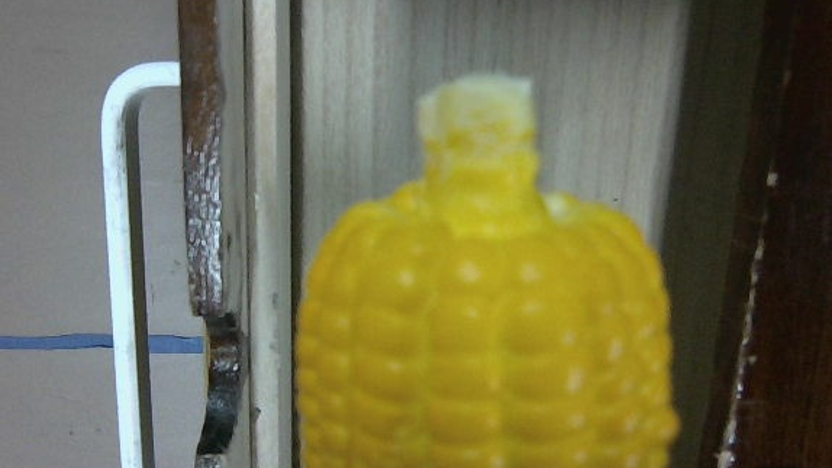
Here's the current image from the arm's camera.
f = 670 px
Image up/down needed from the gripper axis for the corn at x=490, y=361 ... Up.
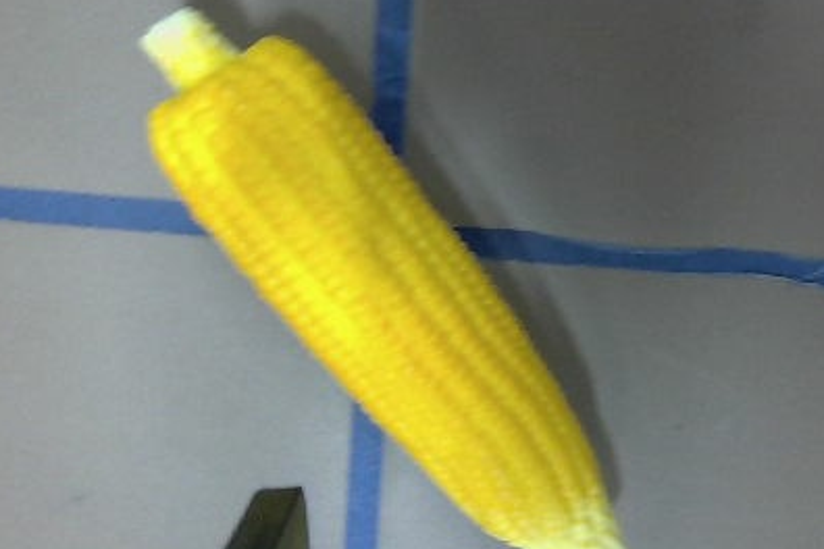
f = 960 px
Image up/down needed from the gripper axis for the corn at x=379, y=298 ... Up.
